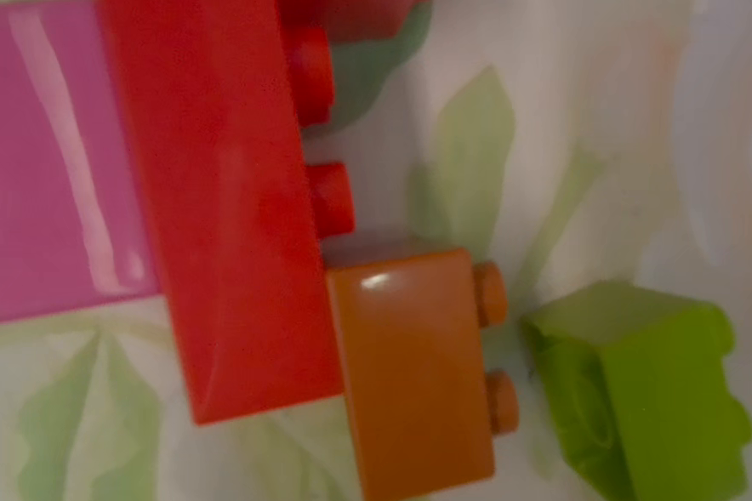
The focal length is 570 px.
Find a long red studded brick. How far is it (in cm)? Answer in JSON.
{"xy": [207, 119], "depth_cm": 7.1}
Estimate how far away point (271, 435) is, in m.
0.11
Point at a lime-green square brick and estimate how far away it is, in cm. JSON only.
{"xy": [647, 401], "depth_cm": 8.9}
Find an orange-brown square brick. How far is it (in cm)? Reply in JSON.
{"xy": [409, 366], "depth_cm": 7.9}
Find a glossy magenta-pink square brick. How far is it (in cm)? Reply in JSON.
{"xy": [20, 153], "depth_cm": 7.0}
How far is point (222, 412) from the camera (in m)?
0.08
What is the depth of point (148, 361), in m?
0.10
